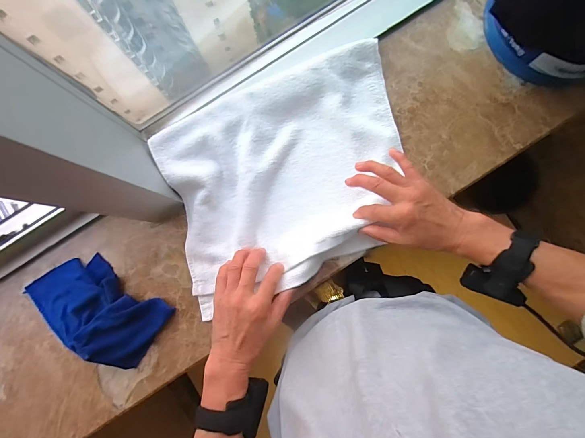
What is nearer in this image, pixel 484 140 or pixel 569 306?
pixel 569 306

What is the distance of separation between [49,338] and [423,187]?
0.600m

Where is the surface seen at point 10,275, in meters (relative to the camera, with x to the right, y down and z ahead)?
(-0.454, 0.091, 0.494)

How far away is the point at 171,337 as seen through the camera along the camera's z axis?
0.471 meters

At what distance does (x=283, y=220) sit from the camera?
48.3cm

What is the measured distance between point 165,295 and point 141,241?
96 mm

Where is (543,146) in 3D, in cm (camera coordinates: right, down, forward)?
(83.3, -24.1, 101.9)

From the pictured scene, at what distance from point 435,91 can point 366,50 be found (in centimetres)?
13.0

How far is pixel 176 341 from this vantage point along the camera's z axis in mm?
471

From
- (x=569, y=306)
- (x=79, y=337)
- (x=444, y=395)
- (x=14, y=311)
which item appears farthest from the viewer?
(x=14, y=311)

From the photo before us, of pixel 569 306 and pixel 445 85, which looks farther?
pixel 445 85

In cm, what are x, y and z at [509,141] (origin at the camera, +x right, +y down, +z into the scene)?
(33.9, -12.1, 47.9)

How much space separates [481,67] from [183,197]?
51.8 centimetres

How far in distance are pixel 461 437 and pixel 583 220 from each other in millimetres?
1253

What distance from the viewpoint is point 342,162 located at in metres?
0.483

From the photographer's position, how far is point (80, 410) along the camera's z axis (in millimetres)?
462

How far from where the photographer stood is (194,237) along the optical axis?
47.4 cm

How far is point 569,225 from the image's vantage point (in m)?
1.102

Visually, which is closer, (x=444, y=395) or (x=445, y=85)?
(x=444, y=395)

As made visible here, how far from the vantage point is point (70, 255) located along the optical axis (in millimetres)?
494

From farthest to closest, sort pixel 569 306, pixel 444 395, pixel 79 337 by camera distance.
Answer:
pixel 79 337
pixel 569 306
pixel 444 395

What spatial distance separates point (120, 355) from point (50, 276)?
17.6 centimetres

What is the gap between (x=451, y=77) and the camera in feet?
1.616
